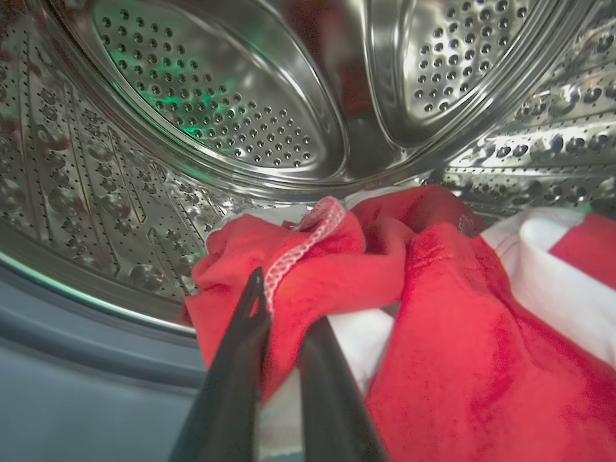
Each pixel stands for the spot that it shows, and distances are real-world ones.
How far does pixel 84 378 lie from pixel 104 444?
0.029 metres

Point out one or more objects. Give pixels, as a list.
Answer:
- clothes (434,308)
- steel drum (227,102)

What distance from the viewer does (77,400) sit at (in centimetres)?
12.2

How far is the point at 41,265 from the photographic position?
0.146m

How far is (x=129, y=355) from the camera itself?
150 millimetres

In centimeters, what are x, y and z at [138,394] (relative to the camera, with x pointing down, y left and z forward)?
(7.8, 8.1, 14.2)

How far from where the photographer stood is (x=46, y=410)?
112mm

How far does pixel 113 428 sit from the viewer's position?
0.125 meters

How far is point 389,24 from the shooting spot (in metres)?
0.278

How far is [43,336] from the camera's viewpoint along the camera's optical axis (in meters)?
0.128

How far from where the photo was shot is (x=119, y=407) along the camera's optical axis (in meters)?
0.132

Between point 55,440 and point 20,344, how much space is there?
42 millimetres

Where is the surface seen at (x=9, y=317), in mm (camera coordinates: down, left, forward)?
(38, 128, 120)

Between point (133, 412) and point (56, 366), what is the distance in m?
0.040

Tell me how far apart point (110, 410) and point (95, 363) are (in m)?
0.023
